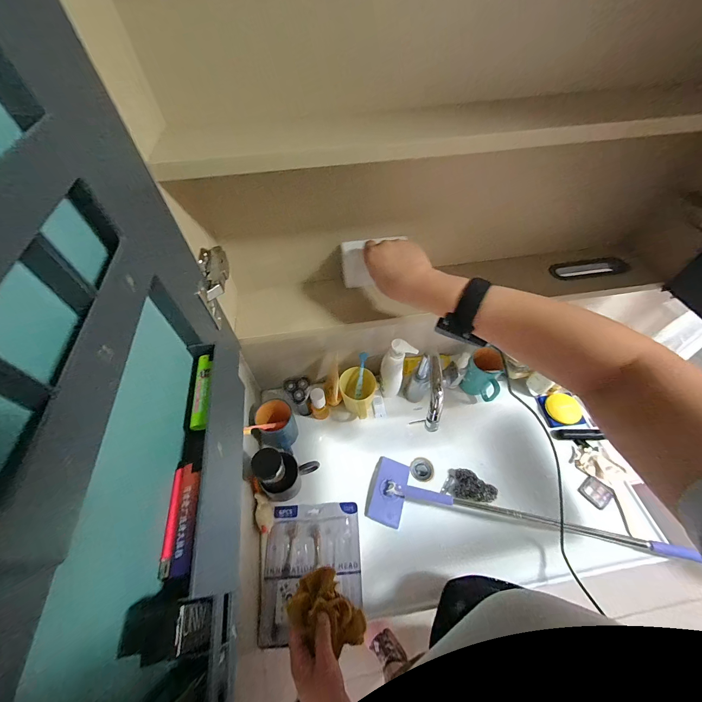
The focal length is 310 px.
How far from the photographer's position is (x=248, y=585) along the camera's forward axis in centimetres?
54.8

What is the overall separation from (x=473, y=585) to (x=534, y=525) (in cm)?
23.5

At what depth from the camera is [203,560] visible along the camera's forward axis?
8.52 inches

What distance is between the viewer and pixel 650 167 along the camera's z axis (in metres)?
0.482

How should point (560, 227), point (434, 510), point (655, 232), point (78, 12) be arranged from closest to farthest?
point (78, 12)
point (655, 232)
point (560, 227)
point (434, 510)

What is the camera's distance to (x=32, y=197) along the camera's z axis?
140 millimetres

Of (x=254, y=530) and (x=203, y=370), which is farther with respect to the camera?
(x=254, y=530)

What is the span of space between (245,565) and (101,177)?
0.616 metres

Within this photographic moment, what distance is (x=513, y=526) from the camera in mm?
659

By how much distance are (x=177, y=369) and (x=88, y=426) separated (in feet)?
0.409

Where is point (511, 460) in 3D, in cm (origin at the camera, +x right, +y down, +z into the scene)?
(39.8, 27.3, 76.0)

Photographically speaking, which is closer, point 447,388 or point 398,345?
point 398,345

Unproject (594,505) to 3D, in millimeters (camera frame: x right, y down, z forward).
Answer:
(517, 329, 650)

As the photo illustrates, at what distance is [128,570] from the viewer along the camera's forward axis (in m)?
0.186

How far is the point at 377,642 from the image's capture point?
3.413 ft

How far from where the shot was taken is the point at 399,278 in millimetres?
378

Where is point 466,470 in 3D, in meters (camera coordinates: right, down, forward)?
(0.310, 0.320, 0.819)

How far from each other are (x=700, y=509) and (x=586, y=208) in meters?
0.567

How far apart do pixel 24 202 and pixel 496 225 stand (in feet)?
2.531

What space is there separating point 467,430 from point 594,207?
554 mm

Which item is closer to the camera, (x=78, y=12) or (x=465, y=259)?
(x=78, y=12)

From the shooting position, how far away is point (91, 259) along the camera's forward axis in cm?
19.3

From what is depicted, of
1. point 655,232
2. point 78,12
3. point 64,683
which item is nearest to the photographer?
point 64,683
